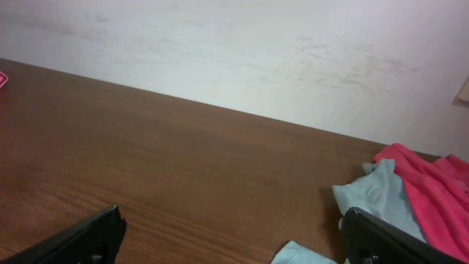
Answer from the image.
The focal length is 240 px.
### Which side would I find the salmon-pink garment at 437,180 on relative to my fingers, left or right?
right

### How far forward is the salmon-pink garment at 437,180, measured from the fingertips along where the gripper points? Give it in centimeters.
24.4 centimeters

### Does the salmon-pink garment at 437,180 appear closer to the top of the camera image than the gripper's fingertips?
yes

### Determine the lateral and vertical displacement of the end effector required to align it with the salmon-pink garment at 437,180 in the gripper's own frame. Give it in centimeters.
32.9 centimeters right / 15.9 centimeters down

